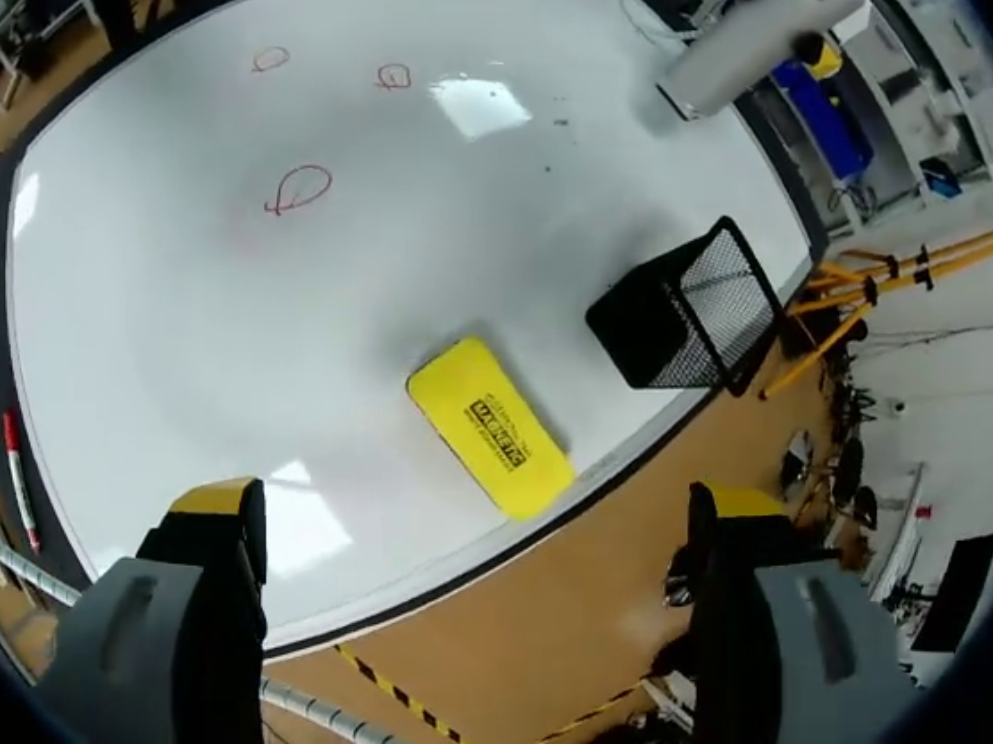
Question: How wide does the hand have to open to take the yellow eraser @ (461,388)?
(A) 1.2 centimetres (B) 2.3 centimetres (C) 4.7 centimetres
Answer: C

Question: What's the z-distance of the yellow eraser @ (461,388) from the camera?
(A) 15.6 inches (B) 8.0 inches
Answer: B

